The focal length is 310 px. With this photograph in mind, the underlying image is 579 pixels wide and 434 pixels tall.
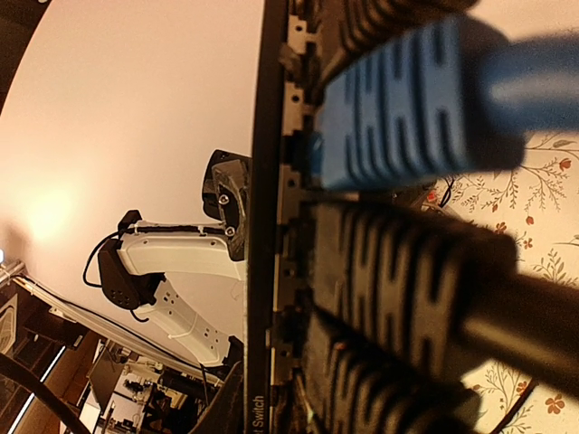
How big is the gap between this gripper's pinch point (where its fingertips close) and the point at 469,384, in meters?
0.246

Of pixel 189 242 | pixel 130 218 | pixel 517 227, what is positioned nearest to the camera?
pixel 517 227

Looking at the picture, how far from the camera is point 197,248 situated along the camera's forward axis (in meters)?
0.350

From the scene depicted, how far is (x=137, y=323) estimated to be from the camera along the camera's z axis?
0.758 metres

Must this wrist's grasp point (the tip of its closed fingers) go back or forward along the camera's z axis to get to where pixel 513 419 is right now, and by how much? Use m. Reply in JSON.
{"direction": "forward", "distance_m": 0.078}

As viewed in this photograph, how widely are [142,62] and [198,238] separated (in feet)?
1.643

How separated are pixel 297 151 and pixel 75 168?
779 millimetres

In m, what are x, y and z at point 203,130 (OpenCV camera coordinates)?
(-0.197, -0.190, 0.656)

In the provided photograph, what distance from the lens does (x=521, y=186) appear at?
282mm

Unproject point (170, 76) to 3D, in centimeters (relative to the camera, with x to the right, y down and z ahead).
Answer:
(-27.1, -31.3, 61.1)

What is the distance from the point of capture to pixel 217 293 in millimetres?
767

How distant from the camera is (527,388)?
17.7 centimetres

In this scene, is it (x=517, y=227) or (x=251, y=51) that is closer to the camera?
(x=517, y=227)

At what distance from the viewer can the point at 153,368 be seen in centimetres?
125.8

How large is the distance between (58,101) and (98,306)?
563 mm

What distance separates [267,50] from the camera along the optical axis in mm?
65

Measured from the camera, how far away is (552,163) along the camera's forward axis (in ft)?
0.819

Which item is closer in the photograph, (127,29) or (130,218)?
(130,218)

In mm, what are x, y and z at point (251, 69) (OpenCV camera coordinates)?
(-89, -327, 633)

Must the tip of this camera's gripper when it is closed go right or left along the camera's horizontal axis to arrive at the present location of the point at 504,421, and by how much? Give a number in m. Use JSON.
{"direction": "right", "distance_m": 0.181}

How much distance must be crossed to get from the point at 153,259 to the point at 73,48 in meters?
0.611

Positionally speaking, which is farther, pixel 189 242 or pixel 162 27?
pixel 162 27

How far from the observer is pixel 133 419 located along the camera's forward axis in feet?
9.270

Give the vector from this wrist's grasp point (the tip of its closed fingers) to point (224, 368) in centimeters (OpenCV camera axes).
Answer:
(-12.5, 23.5, 42.9)

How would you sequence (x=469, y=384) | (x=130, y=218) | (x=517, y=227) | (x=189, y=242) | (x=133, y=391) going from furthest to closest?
(x=133, y=391)
(x=130, y=218)
(x=189, y=242)
(x=517, y=227)
(x=469, y=384)

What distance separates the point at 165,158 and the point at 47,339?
0.682 metres

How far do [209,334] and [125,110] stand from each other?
0.522 meters
